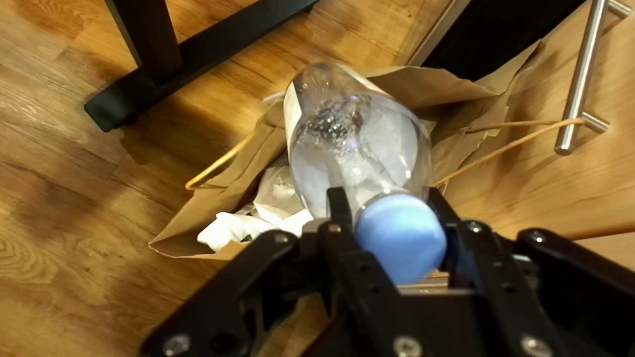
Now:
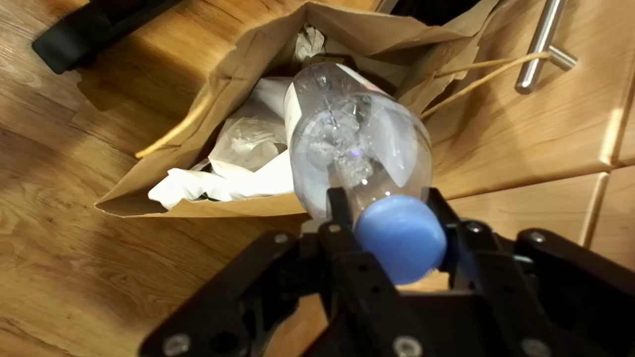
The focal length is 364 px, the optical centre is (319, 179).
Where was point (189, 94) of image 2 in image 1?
[222, 148]
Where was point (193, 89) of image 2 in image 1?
[226, 142]
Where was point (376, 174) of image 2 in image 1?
moved
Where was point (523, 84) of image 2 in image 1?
[562, 147]
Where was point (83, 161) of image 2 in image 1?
[121, 212]
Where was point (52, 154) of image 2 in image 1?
[93, 205]
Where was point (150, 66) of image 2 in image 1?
[187, 122]
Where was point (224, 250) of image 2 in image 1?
hidden
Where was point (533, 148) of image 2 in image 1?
[575, 205]
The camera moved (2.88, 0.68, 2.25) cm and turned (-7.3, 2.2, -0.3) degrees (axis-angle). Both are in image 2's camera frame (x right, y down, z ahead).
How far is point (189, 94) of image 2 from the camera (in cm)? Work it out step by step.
Same point in image 1: (222, 148)
Lens distortion: small
Corrected for the turn = (222, 148) rotated by (7.3, -2.2, 0.3) degrees = (205, 99)
Parallax in x = 205 − 189 = 16 px
Pixels from centre = 205 − 319 = -114 px
Depth = (focal length × move right − pixels from centre × move ahead) / parallax = (364 × 2.88 − (-114) × 2.25) / 16 = (1048.32 − (-256.5)) / 16 = 1304.82 / 16 = 81.6 cm
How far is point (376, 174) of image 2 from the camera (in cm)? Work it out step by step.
Same point in image 1: it moved, so can't triangulate
Depth by eye ≈ 16.9 cm
